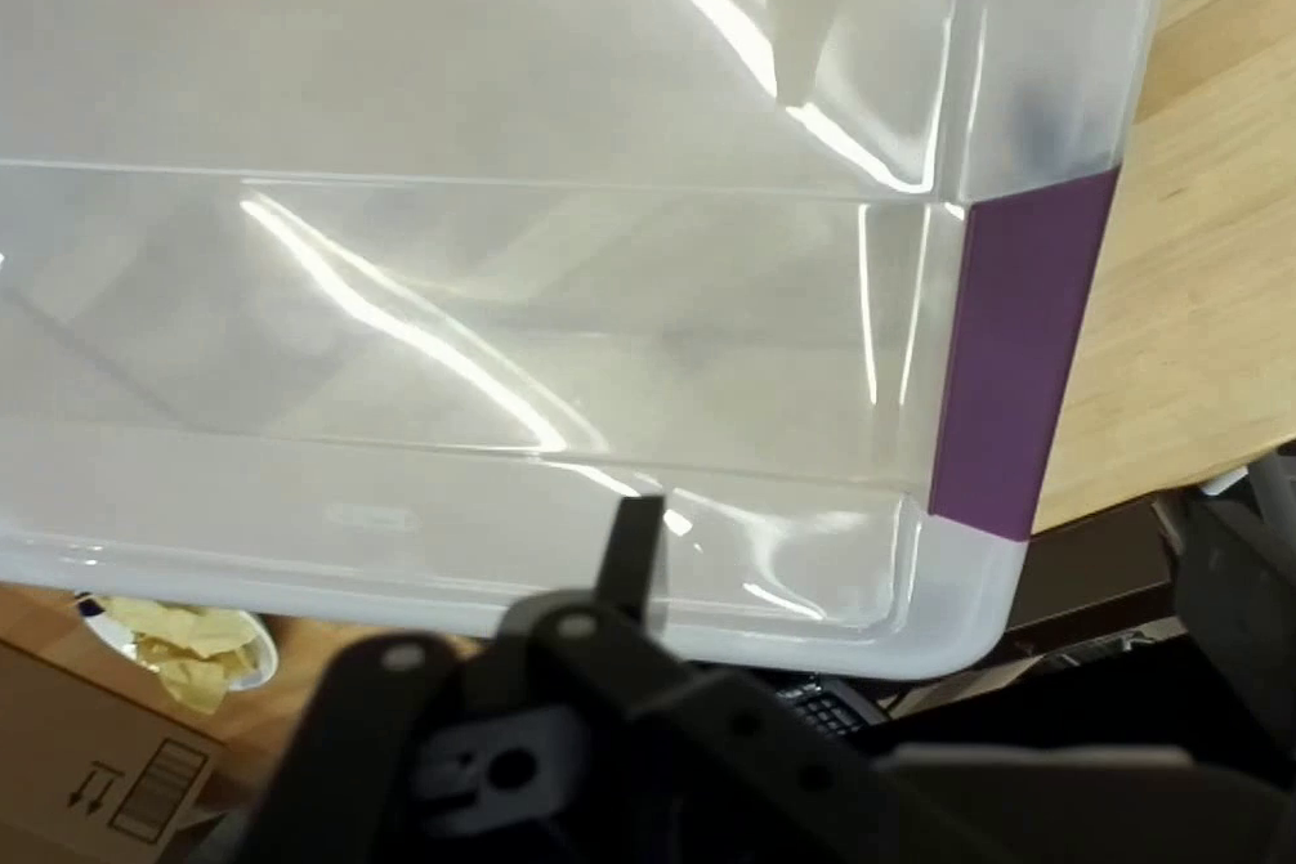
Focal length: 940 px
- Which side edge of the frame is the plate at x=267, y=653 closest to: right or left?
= left
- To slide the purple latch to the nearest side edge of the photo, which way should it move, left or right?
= right
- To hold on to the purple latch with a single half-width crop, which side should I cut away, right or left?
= left
